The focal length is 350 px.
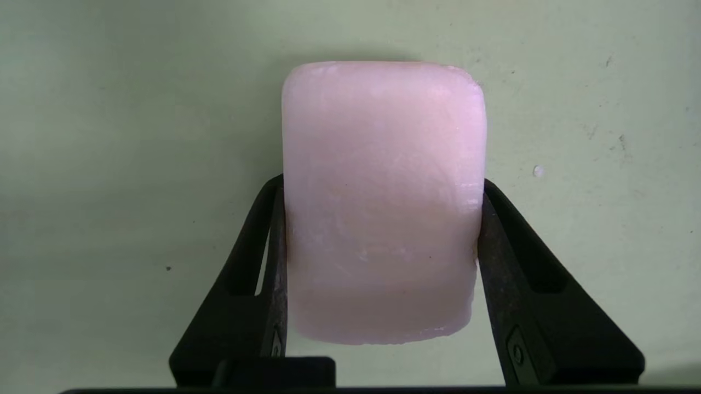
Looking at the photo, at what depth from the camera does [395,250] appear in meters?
0.101

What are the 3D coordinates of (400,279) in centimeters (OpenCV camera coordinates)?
(1.6, 2.5, 10.2)

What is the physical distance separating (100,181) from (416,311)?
0.381ft

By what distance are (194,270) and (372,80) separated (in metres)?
0.095

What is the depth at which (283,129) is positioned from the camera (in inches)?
3.93

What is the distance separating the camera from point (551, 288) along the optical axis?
0.078 metres

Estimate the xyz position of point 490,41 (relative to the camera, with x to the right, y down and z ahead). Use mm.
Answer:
(55, -59, 134)

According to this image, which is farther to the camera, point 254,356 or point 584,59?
point 584,59

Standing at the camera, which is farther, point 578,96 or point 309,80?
point 578,96

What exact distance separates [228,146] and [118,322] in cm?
7.9

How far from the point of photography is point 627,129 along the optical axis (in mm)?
146

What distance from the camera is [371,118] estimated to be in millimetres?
94

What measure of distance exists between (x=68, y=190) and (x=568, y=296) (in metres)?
0.154

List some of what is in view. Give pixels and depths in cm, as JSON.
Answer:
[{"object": "soap bar", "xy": [383, 203], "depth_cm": 9.8}]

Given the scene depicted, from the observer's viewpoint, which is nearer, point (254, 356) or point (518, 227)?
point (254, 356)

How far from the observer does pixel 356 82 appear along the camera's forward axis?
9.4 centimetres

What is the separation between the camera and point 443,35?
0.432 ft

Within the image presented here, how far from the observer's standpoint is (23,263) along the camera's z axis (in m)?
0.125
